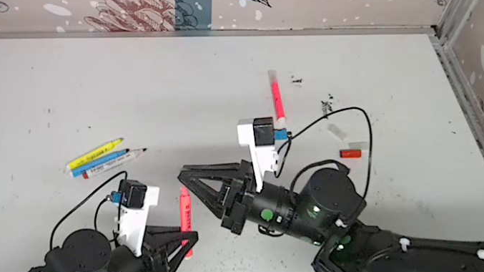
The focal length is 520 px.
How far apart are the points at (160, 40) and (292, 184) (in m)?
0.666
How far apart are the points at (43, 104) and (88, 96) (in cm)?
9.6
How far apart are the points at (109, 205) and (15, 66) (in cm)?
62.5
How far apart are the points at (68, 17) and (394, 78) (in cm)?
76.7
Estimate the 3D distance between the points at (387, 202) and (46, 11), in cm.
83.9
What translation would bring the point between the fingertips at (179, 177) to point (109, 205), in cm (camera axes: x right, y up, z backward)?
-9.1, -2.5, 5.7
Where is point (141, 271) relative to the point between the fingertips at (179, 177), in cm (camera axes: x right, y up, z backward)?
-5.0, -11.1, 5.3
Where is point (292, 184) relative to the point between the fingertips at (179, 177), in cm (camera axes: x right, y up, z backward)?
14.5, 0.1, 5.2
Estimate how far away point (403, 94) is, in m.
1.126
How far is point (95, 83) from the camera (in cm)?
113.8
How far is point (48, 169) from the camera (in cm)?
100.3
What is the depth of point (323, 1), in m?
1.224
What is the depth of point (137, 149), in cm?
102.3
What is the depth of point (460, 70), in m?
1.213
